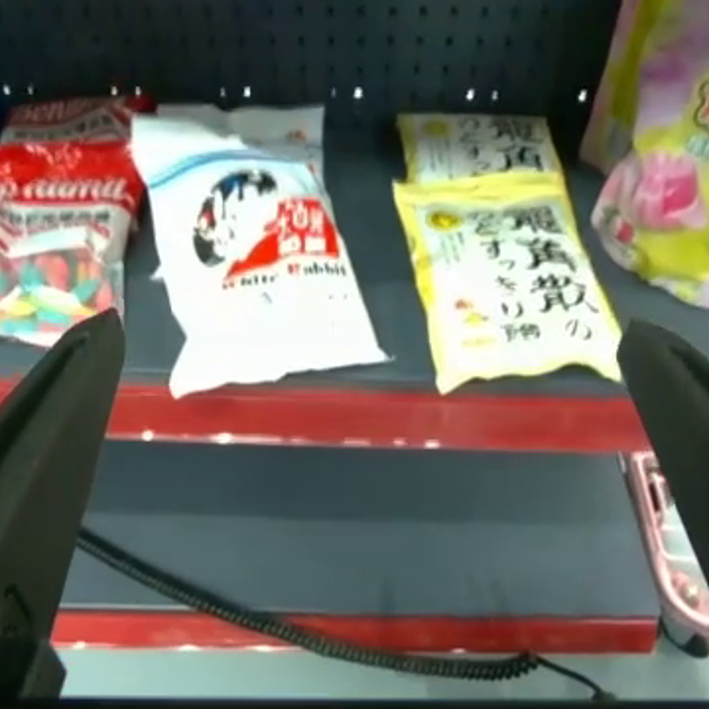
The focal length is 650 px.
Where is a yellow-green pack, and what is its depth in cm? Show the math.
Pixel: (518, 316)
Opposite edges: (418, 289), (593, 274)
Span in the image = √((593 - 418)² + (289 - 274)²) = 176 px
Real span ≈ 10.3 cm
Depth = focal length × real span / span in the image = 650 × 10.3 / 176 = 38.0 cm
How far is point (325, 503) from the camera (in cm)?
63.0
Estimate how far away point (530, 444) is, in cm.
35.9
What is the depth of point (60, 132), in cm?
45.2
